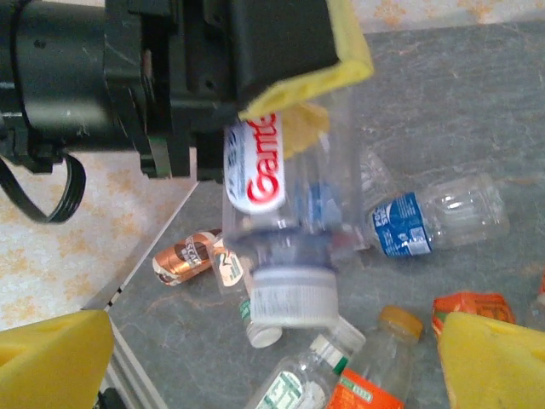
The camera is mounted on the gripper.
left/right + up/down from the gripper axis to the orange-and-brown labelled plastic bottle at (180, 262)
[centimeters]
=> 14.2 centimeters left and 22.5 centimeters down.
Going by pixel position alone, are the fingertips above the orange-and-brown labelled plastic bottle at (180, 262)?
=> No.
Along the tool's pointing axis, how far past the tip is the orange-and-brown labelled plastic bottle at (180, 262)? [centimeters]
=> Approx. 33.8 centimeters.
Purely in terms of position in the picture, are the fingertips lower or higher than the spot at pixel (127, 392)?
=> Higher.
